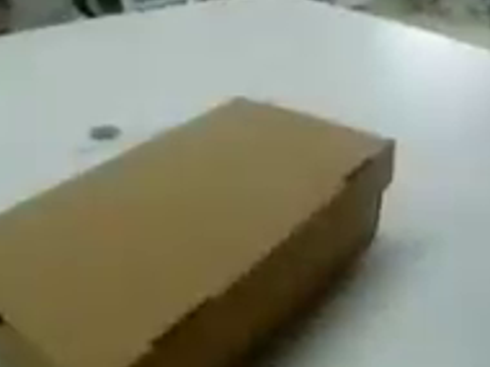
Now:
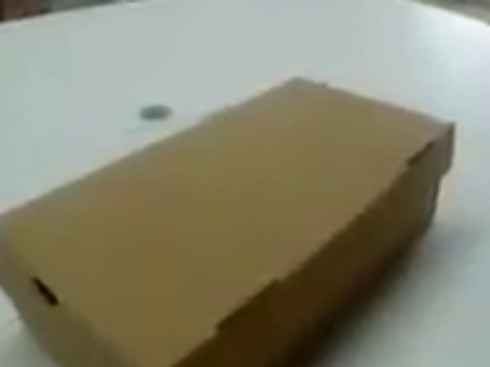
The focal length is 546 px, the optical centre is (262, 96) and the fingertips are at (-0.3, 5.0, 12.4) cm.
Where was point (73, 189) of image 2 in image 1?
[23, 210]
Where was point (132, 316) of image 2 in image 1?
[74, 334]
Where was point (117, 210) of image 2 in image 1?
[61, 231]
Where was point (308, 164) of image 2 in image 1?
[247, 182]
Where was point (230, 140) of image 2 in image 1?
[175, 160]
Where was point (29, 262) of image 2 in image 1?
out of view
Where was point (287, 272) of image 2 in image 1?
[221, 289]
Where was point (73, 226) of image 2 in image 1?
[21, 247]
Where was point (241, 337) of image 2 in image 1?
[177, 352]
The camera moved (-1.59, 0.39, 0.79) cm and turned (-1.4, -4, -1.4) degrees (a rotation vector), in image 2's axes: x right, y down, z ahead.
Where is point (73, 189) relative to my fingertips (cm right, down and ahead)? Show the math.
In image 1: (23, 210)
Lens distortion: too large to triangulate
Depth ≈ 31.6 cm
Right of the camera ≈ -11.5 cm
Down from the camera ≈ 5.7 cm
From the fingertips = (right, down, depth) − fingertips = (-11.5, 5.7, 31.6) − (-0.3, 5.0, 12.4) = (-11.2, 0.7, 19.2) cm
Would closing now pinch that exact spot? no
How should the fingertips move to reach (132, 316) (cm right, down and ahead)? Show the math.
In image 1: (74, 334)
Lens distortion: too large to triangulate
Depth ≈ 22.4 cm
Right of the camera ≈ -5.8 cm
Down from the camera ≈ 9.7 cm
From the fingertips = (right, down, depth) − fingertips = (-5.8, 9.7, 22.4) − (-0.3, 5.0, 12.4) = (-5.5, 4.7, 10.0) cm
Would closing now pinch that exact spot? no
